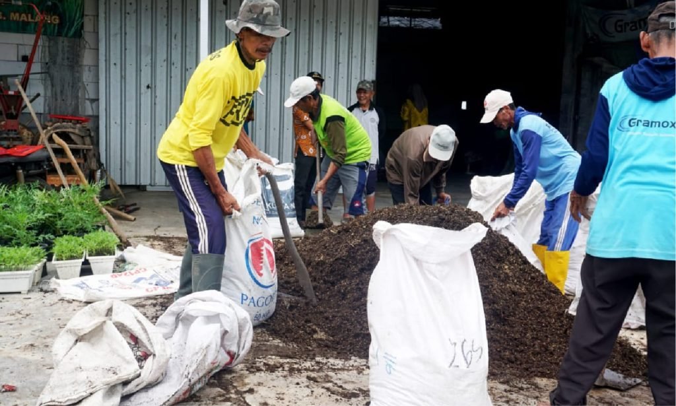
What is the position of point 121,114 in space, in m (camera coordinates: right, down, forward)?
(-2.79, -1.14, 9.04)

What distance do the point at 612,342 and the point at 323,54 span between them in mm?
7125

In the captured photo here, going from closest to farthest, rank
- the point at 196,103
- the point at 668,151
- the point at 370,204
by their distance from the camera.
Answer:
the point at 668,151 < the point at 196,103 < the point at 370,204

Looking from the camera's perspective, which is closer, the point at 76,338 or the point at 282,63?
the point at 76,338

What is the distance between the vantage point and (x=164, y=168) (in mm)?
3699

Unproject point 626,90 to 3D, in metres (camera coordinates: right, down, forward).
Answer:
(1.10, -0.43, 2.67)

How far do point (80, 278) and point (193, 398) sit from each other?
218 centimetres

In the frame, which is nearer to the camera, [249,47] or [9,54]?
[249,47]

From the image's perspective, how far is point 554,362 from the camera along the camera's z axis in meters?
3.62

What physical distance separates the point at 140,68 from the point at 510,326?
21.7 ft

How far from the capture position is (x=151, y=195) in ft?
29.2

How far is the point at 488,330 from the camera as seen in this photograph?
388 cm

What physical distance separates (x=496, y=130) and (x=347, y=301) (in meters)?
11.3

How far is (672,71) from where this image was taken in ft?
8.48

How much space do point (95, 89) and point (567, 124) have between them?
7.46 metres

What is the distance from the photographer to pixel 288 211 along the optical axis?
268 inches

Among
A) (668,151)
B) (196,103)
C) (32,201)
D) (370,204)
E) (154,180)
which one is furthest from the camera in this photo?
(154,180)

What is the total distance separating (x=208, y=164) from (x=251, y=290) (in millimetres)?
797

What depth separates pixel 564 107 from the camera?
11.9m

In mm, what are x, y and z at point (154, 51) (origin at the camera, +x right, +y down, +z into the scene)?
(-2371, -1958, 9031)

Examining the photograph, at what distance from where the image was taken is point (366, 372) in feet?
11.2

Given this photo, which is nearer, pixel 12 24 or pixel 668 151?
pixel 668 151

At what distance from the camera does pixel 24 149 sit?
676cm
